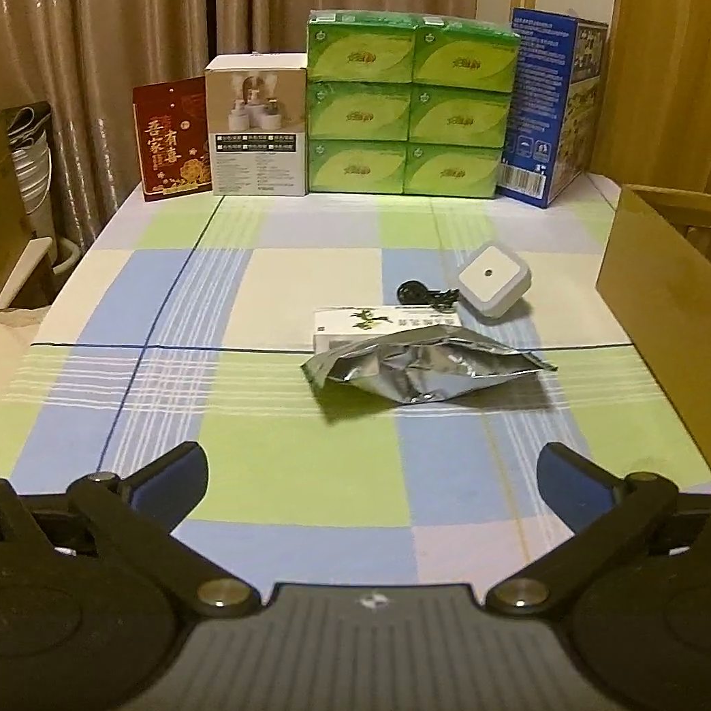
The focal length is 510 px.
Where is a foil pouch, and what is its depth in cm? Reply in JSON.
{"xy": [423, 365], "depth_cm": 38.1}
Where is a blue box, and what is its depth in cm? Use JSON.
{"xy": [559, 70], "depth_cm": 57.0}
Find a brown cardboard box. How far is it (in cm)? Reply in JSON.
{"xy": [703, 279], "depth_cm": 33.9}
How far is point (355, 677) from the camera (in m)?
0.046
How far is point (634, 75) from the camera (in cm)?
71.2
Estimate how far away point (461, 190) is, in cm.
68.5
